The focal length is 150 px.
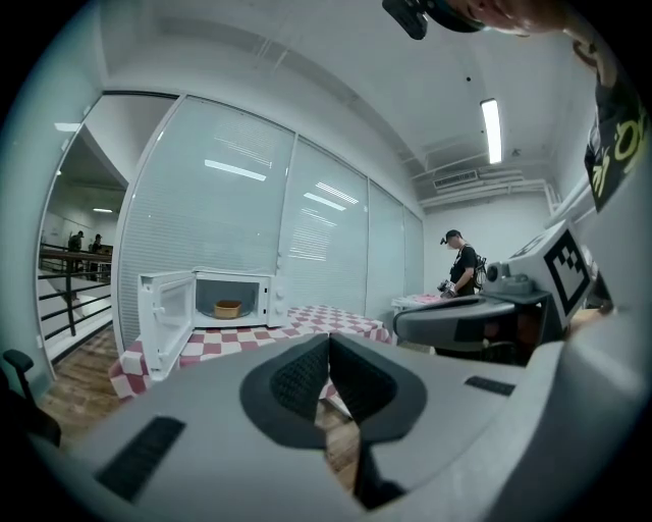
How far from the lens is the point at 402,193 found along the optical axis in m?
2.570

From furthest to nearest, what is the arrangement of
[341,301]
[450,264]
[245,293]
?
[450,264]
[341,301]
[245,293]

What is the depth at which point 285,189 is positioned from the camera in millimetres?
1164

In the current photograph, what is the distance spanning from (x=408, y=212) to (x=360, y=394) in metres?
3.200

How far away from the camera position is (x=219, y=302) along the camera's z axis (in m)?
0.668

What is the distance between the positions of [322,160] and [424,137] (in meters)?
2.125

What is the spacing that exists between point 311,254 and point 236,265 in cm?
60.1

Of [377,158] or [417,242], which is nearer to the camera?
[377,158]

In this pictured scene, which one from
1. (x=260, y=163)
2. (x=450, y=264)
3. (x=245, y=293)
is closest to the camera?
(x=245, y=293)

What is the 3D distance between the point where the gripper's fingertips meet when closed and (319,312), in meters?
1.024

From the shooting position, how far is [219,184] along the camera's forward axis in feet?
2.793

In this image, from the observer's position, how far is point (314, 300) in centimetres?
130.9

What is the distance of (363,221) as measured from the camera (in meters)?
1.776

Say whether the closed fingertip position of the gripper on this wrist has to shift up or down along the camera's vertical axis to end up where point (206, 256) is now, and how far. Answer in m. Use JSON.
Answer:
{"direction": "up", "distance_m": 0.080}

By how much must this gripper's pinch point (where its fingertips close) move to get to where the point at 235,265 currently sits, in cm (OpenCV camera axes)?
(-61.7, -2.1, 81.8)

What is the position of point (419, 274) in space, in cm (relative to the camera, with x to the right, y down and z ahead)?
(189.6, 29.4, 291.5)

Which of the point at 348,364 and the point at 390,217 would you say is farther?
the point at 390,217

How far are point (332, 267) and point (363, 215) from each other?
30.98 inches

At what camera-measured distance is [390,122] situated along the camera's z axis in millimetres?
1849

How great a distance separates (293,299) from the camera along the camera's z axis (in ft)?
3.900

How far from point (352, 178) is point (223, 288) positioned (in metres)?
1.729

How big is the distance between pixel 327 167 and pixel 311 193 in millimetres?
414

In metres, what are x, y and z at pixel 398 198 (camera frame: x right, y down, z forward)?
(1.237, -1.089, 2.436)

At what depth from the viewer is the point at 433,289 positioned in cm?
298.2

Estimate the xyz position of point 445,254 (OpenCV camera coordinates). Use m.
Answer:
(2.622, -0.140, 2.936)

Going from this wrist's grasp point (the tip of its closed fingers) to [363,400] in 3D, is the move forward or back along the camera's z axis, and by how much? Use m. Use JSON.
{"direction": "back", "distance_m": 0.046}
